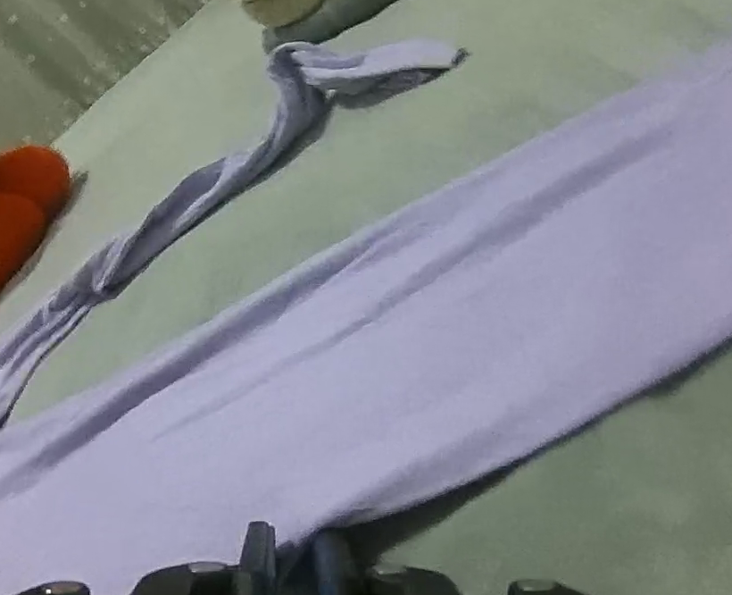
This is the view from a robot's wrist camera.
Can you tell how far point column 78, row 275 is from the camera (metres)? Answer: 0.401 m
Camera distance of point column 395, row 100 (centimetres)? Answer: 33.2 cm
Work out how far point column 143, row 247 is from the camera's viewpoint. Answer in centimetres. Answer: 39.0 cm
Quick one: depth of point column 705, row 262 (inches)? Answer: 5.6 in
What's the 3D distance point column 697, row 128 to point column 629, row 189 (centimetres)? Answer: 3.1 cm
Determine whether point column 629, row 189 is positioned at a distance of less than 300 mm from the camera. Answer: yes
